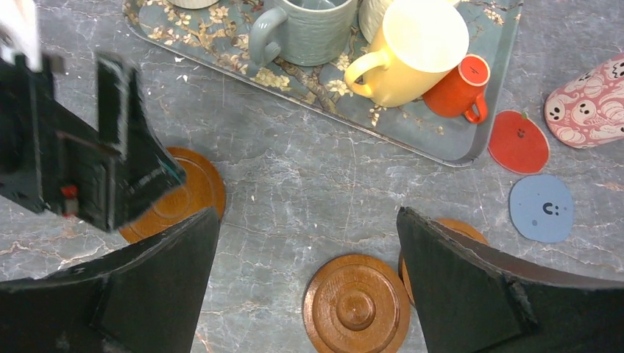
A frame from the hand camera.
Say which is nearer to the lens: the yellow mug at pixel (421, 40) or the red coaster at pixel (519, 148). the yellow mug
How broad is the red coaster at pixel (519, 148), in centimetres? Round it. about 8cm
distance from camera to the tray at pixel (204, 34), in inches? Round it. about 15in
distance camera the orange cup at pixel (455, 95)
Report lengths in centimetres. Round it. about 35cm
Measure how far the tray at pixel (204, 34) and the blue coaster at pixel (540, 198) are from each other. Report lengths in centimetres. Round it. about 44cm
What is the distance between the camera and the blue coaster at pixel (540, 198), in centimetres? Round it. about 38cm
